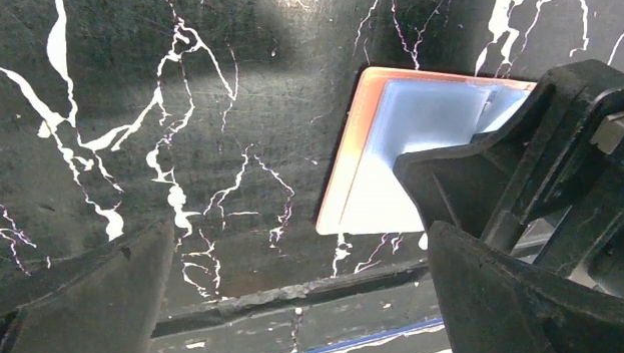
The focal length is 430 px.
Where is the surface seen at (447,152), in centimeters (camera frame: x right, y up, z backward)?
(5.9, 1.0, -18.9)

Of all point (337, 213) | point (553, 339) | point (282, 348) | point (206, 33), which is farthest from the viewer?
point (282, 348)

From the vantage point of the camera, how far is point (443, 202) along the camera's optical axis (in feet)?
0.654

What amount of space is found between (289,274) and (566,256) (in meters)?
0.175

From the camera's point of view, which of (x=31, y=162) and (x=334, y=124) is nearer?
(x=31, y=162)

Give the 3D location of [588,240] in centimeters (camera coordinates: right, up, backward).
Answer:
(8.6, -2.0, -13.5)

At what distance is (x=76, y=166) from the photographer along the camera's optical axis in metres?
0.190

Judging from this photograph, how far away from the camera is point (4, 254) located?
20.6 centimetres

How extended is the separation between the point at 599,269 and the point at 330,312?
0.218 meters

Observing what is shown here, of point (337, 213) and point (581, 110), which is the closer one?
point (581, 110)

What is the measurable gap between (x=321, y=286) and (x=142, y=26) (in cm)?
20.9

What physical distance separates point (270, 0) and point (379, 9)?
0.048 m

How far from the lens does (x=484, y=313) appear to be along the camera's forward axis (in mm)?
105

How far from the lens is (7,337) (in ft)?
0.221

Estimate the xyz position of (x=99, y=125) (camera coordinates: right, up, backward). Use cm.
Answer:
(-9.0, 2.2, -18.2)

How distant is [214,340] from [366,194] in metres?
0.159

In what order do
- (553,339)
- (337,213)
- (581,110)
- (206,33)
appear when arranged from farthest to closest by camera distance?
(337,213) > (206,33) > (581,110) > (553,339)

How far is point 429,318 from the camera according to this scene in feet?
1.259

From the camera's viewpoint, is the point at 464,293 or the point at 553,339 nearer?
the point at 553,339

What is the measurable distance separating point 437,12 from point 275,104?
85mm

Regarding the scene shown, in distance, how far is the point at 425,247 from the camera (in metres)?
0.311

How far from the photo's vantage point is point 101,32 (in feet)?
0.525

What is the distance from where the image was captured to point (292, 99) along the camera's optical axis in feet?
0.667
